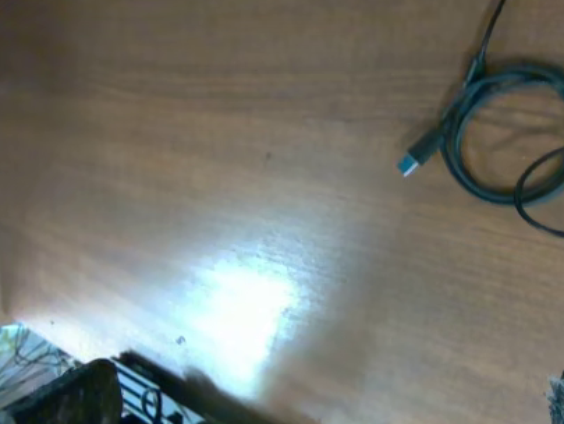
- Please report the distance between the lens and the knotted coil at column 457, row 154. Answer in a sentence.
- The distance between the lens and the knotted coil at column 457, row 154 is 29.8 cm.
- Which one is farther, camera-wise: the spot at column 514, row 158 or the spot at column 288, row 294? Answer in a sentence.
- Out of the spot at column 514, row 158 and the spot at column 288, row 294, the one further from the camera is the spot at column 288, row 294.
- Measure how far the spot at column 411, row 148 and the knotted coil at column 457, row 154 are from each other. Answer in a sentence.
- The 3D distance between the spot at column 411, row 148 and the knotted coil at column 457, row 154 comes to 3.2 cm.
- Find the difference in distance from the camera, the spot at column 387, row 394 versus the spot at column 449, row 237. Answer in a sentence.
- The spot at column 387, row 394 is farther from the camera than the spot at column 449, row 237 by 5.2 cm.
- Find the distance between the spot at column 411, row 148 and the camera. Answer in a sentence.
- Judging by eye, the spot at column 411, row 148 is 30.7 cm from the camera.
